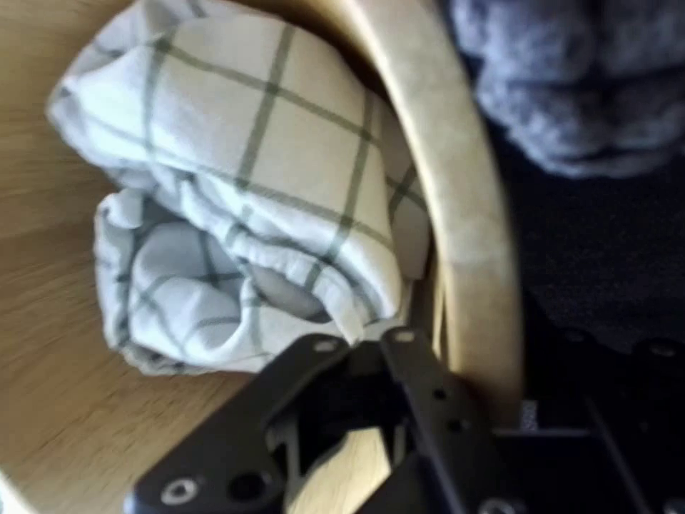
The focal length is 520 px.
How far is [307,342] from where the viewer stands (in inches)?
4.82

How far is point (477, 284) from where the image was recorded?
108 mm

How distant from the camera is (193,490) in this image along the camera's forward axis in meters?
0.082

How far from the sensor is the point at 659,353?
0.386ft

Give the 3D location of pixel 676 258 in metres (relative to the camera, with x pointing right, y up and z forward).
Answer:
(0.138, 0.000, 0.210)

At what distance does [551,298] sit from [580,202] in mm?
47

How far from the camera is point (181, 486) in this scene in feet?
0.270

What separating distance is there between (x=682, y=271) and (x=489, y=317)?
14.8cm

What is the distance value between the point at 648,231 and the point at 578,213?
0.095ft

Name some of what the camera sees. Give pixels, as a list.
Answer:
- white checked cloth (249, 143)

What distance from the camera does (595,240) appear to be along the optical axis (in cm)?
22.5

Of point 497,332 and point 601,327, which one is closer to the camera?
point 497,332

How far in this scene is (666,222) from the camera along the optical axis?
20.9 cm

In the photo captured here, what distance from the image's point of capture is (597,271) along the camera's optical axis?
22.7 centimetres

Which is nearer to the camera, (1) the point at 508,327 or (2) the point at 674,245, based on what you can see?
(1) the point at 508,327

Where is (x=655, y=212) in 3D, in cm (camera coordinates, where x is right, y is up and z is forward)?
(12.9, 1.8, 21.0)
